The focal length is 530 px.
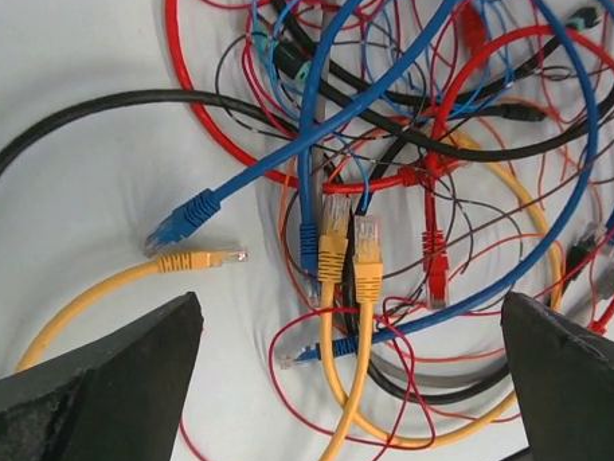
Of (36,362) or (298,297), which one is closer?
(36,362)

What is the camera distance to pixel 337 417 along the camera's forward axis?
30.3 cm

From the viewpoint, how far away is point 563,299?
0.356m

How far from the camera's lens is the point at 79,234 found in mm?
251

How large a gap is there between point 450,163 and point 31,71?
0.681 feet

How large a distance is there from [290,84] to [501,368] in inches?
8.84

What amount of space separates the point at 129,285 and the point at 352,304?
0.112 m

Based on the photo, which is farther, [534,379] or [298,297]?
[298,297]

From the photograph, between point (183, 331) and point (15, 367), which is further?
point (15, 367)

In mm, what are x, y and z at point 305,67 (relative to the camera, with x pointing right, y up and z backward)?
(0, 80, -261)

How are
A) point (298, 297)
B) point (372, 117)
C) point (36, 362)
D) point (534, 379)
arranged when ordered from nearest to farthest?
point (534, 379)
point (36, 362)
point (372, 117)
point (298, 297)

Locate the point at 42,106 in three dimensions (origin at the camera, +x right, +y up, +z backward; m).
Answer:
(-0.116, 0.054, -0.243)

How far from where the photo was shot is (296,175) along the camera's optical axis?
279 millimetres

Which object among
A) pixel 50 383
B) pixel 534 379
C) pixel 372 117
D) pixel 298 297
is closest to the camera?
pixel 50 383

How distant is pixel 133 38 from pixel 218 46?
0.127ft

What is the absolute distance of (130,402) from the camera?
0.346 feet

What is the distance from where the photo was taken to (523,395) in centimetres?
12.6

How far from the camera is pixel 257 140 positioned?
0.274 meters

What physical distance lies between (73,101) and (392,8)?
174mm

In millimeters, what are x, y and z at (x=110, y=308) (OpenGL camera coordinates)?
(-93, -37, -257)

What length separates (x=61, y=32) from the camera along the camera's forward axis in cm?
24.3

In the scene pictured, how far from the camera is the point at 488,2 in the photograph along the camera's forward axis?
1.023 feet

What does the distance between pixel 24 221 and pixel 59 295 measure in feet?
0.119
